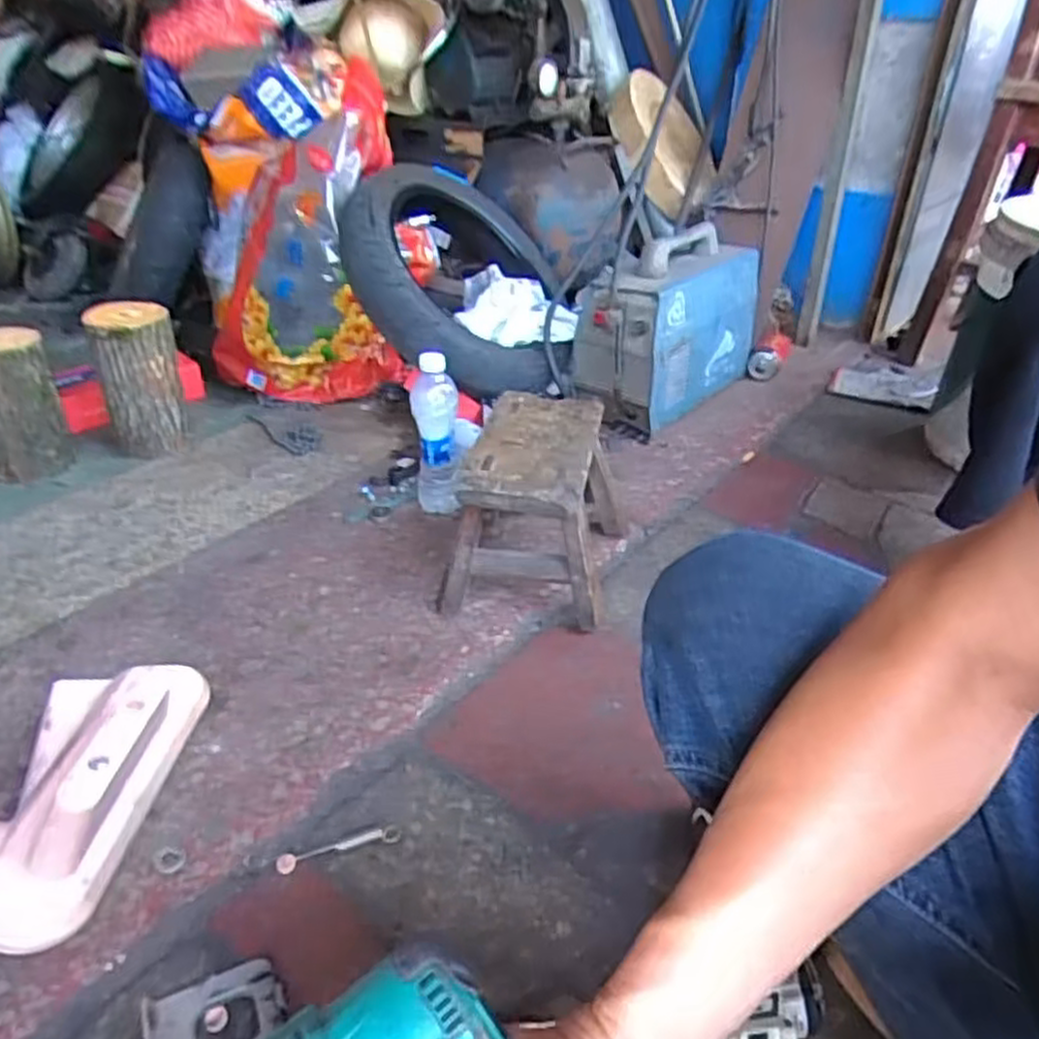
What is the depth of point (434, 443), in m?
1.044
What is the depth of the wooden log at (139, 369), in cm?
122.7
